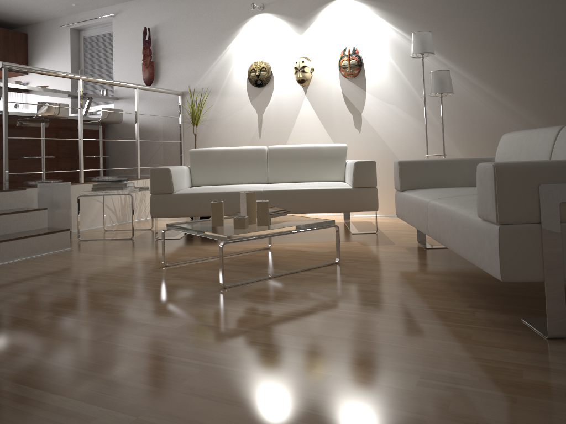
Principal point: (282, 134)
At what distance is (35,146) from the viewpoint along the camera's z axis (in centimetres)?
562

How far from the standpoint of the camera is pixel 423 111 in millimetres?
4698

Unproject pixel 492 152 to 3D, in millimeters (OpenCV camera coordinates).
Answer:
(1910, 164, 4406)

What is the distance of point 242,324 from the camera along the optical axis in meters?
1.82

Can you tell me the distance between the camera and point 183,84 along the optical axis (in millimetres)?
6049

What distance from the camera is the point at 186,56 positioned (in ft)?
19.8

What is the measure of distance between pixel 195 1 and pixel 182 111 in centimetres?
138

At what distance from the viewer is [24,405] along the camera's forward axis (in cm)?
126

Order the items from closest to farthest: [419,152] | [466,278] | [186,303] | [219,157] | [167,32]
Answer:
[186,303]
[466,278]
[219,157]
[419,152]
[167,32]

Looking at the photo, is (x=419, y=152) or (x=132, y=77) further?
(x=132, y=77)

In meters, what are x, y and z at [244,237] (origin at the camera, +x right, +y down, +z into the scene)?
(-0.19, 0.51, 2.42)

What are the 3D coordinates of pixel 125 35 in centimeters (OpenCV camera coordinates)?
(-212, -134, 653)

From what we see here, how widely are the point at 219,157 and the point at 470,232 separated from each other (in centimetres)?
288

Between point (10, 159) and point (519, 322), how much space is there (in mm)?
5287

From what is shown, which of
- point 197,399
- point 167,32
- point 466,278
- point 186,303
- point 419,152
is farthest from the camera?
point 167,32

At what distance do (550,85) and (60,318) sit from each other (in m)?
4.11

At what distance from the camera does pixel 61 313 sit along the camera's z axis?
2.03m

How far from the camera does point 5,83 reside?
13.2 feet

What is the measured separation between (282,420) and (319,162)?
3258mm

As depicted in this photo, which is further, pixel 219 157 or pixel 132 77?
pixel 132 77

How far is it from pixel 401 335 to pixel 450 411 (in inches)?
19.4

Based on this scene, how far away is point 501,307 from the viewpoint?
191 centimetres
